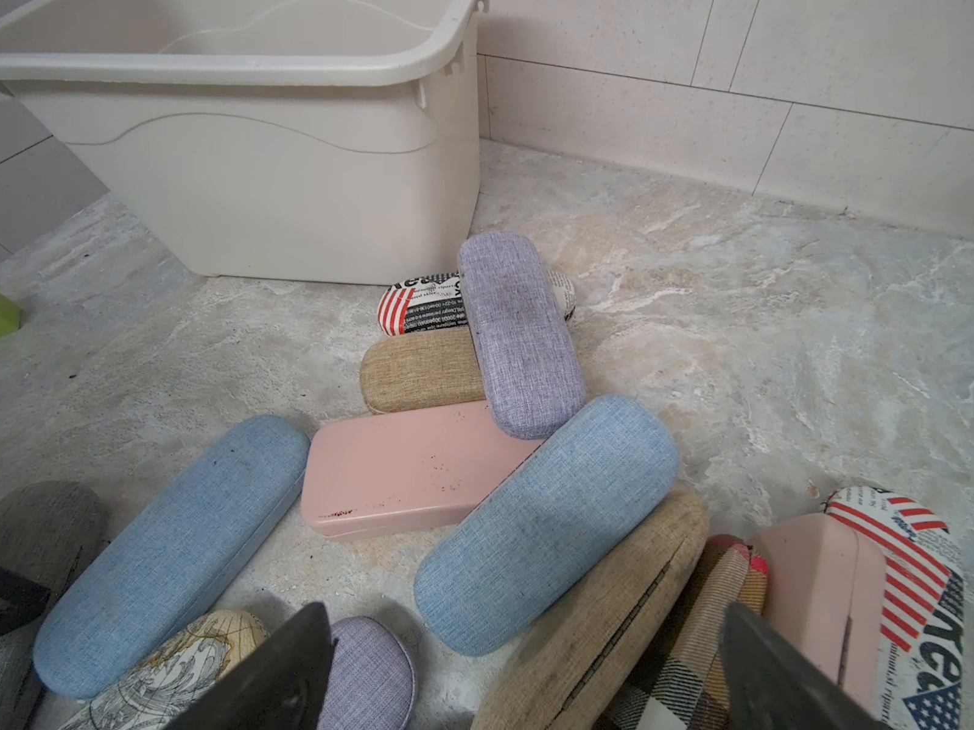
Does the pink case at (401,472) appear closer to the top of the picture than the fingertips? Yes.
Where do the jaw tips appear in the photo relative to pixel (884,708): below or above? Above.
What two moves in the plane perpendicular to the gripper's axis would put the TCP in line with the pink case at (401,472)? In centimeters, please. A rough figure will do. 8 cm to the left / 7 cm down.
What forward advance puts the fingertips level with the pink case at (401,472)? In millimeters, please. 144 mm.
